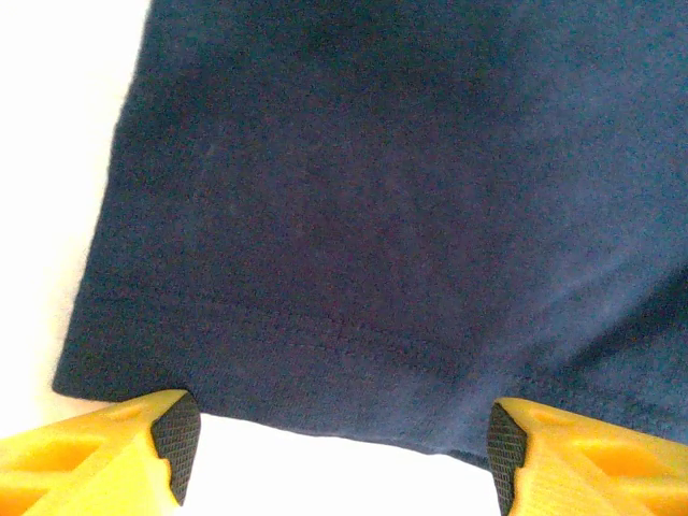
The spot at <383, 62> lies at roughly 100 millimeters from the camera.
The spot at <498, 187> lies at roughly 111 millimeters from the camera.
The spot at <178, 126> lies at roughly 95 millimeters from the camera.
